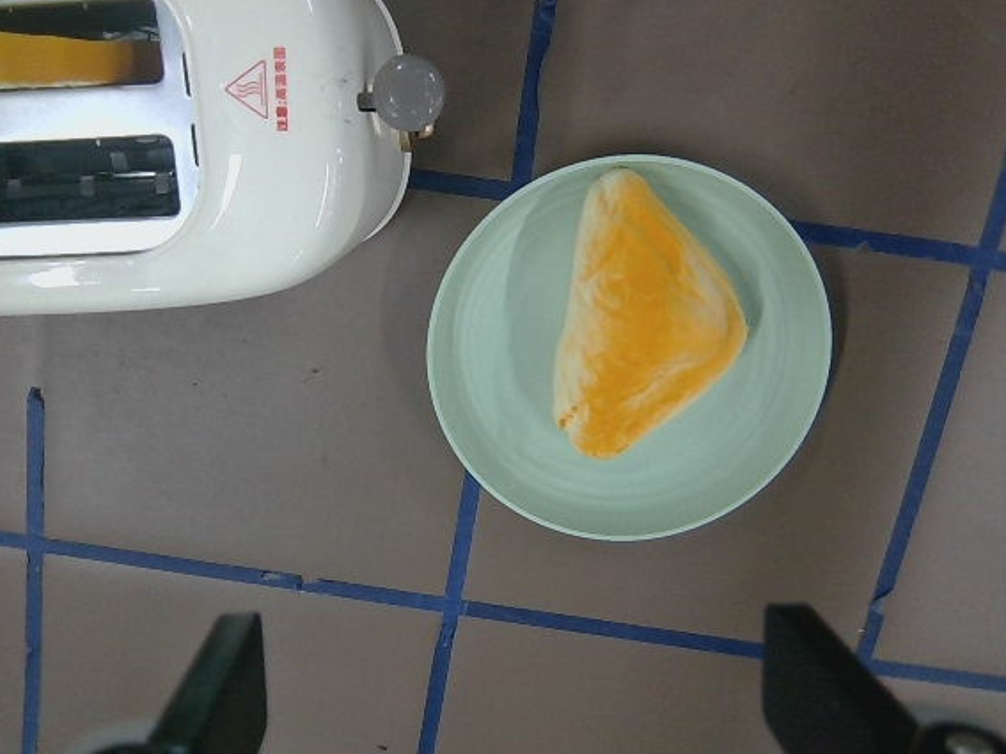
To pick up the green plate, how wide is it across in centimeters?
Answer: I'd say 20.1 centimeters.
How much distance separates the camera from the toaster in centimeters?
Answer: The camera is 26.3 centimeters from the toaster.
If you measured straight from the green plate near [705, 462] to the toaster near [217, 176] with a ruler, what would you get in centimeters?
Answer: Close to 29.8 centimeters.
